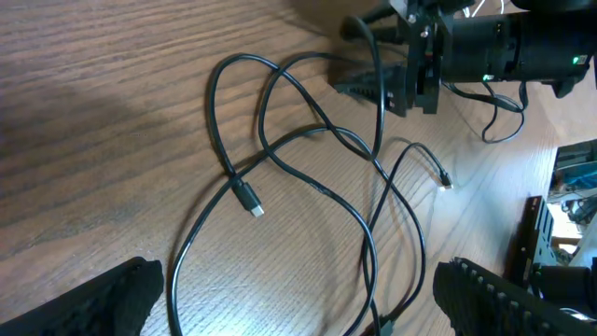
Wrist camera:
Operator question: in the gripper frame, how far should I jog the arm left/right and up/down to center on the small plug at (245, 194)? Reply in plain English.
The alignment correction needed for the small plug at (245, 194) in gripper coordinates is 1.6 in left and 1.8 in down.
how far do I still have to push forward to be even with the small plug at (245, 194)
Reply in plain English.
The along-axis distance from the fingertips to the small plug at (245, 194) works out to 4.9 in.
